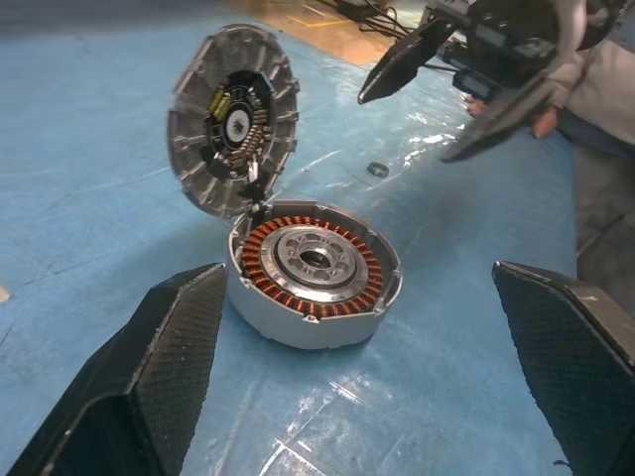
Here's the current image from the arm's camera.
I want to know how far the spot at column 299, row 182 is from the camera.
(1) 31 centimeters (2) 46 centimeters
Answer: (1)
So how far is the spot at column 6, row 56 from the spot at column 380, row 256?
(1) 82 centimeters (2) 39 centimeters
Answer: (2)
Give the depth of the spot at column 6, row 56 relative to the camera.
(1) 87 centimeters (2) 56 centimeters (3) 35 centimeters (4) 137 centimeters
Answer: (3)
What depth does the camera see the spot at column 380, row 256 at?
(1) 23 centimeters (2) 43 centimeters
Answer: (1)
